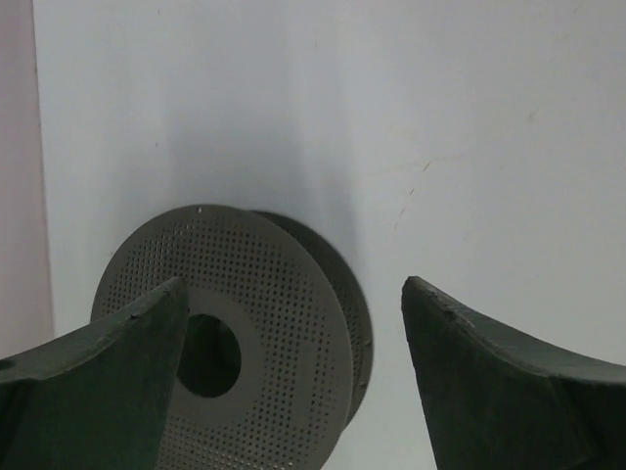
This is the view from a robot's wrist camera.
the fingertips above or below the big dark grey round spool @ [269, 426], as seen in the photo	above
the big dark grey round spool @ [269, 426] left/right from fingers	17 millimeters to the left
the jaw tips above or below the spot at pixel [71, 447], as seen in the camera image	above
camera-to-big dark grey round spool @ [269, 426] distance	256 millimeters
